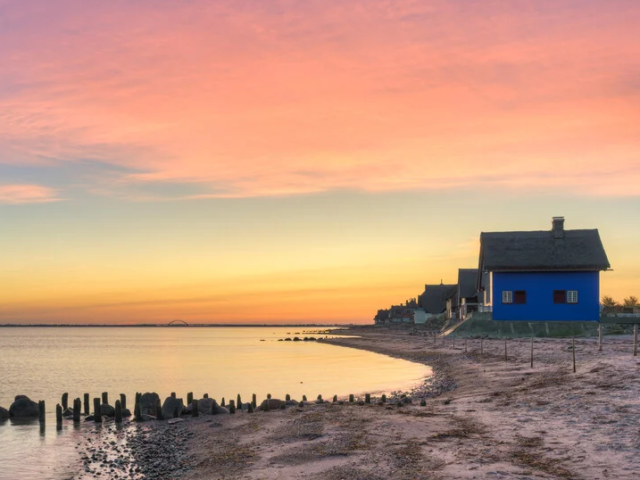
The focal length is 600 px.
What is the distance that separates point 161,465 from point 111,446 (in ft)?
17.2

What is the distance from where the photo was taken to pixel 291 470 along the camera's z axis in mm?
14911

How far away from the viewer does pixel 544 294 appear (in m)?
58.9

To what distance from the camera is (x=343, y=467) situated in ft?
46.4

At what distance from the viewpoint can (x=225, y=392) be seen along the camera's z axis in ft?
136

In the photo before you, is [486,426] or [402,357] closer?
[486,426]

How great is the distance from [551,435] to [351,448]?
5.15 metres

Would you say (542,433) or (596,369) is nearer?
(542,433)

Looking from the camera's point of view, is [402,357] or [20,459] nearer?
[20,459]

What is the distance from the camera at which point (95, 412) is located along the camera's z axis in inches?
1140

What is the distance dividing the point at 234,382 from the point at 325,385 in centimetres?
941

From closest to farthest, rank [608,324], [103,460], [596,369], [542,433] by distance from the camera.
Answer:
[542,433] < [103,460] < [596,369] < [608,324]

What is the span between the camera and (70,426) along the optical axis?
28.1 metres

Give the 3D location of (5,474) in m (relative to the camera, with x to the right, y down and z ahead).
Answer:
(-10.53, 7.87, 19.62)

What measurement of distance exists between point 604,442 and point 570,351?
23.2 meters

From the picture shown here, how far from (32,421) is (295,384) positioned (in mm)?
19498

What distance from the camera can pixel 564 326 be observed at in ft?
181

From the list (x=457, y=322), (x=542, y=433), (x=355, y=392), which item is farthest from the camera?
(x=457, y=322)

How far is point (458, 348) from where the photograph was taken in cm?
5556

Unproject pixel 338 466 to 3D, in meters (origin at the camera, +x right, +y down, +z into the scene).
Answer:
(0.43, 5.35, 14.37)

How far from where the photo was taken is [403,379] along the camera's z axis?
41.5m

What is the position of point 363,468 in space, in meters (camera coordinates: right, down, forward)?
(0.98, 5.21, 13.88)

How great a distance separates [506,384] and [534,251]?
3610cm
